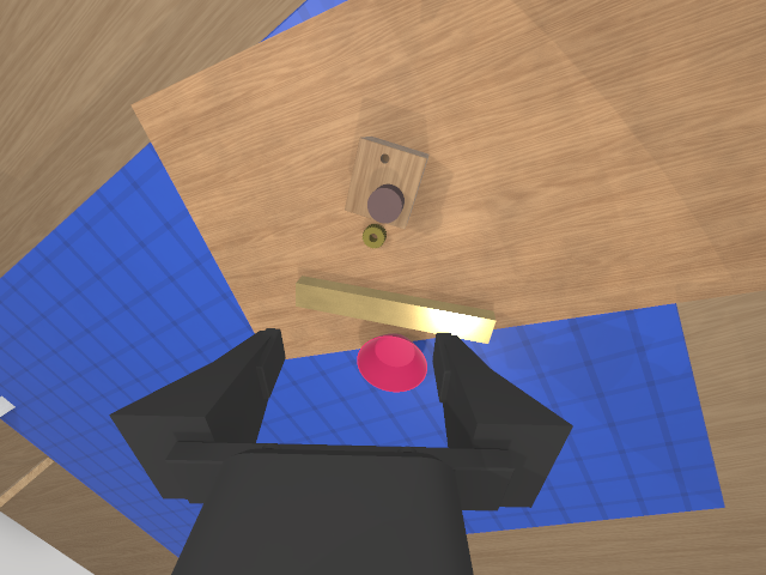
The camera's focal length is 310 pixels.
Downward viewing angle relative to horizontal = 62 degrees
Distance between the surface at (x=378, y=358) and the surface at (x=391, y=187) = 0.258 m
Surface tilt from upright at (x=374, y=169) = 90 degrees
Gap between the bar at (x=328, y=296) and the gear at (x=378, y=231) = 0.060 m
